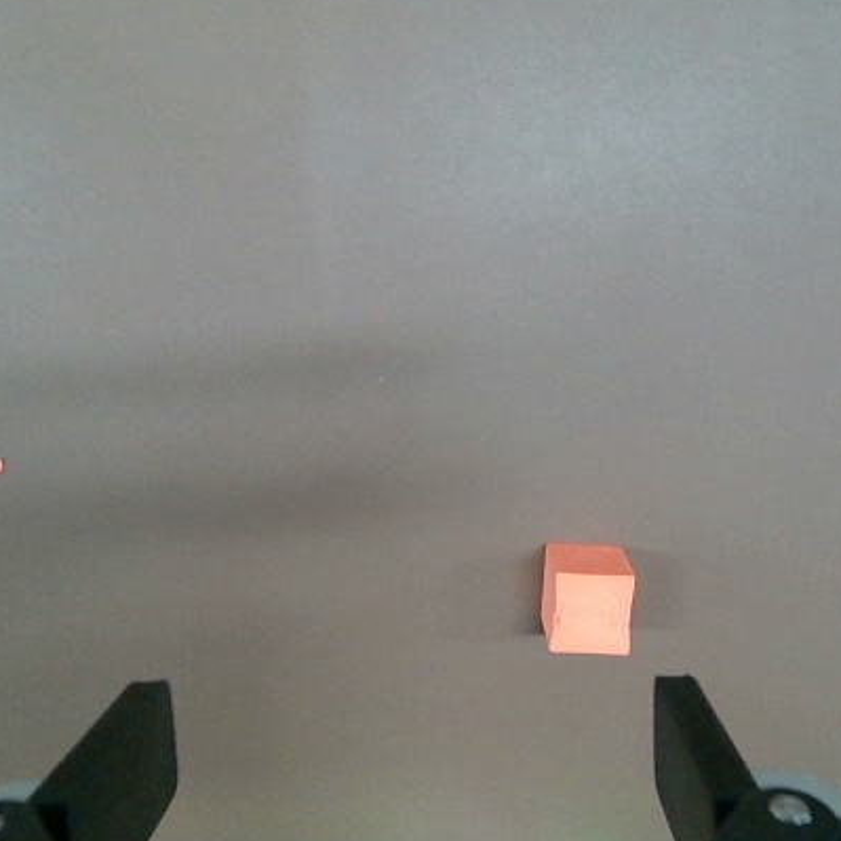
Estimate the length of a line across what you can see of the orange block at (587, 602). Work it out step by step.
Actual size ~ 8.2 cm
Edges: (585, 651), (590, 544)
Apparent size = sqrt((590 - 585)**2 + (651 - 544)**2) = 107 px
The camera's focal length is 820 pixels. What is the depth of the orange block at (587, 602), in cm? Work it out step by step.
Depth = focal length * actual size / apparent size = 820 * 8.2 / 107 = 62.8 cm
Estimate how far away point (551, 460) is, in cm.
63.7
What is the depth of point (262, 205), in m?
0.59
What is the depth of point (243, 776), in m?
0.69
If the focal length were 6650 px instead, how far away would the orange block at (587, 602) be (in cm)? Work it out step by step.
Depth = focal length * actual size / apparent size = 6650 * 8.2 / 107 = 509.6 cm
